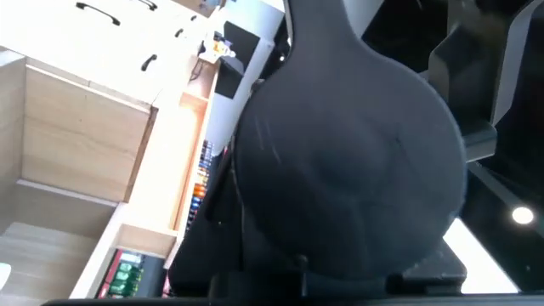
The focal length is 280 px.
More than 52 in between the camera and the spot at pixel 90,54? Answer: no
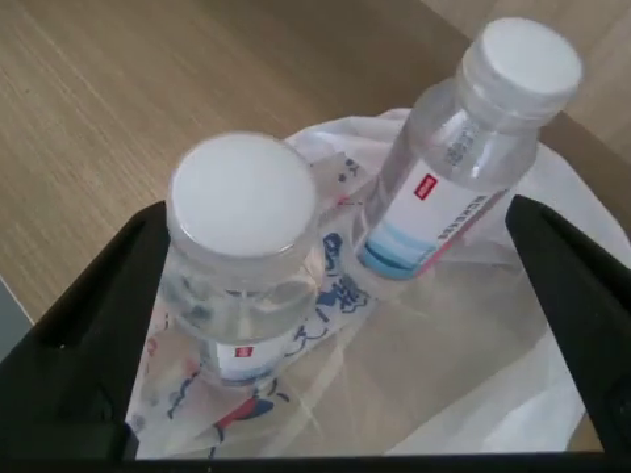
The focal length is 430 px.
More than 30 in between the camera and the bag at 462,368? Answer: no
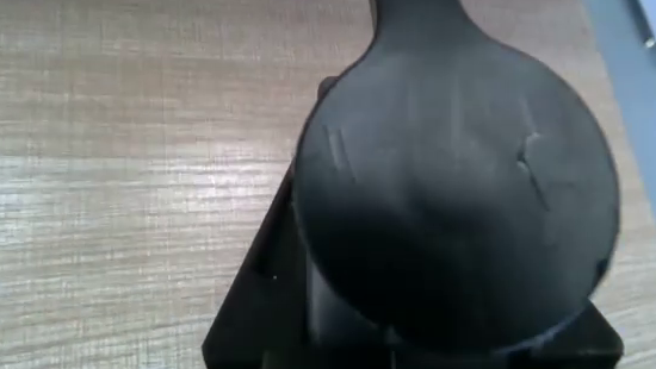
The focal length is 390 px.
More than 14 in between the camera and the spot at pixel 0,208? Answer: no
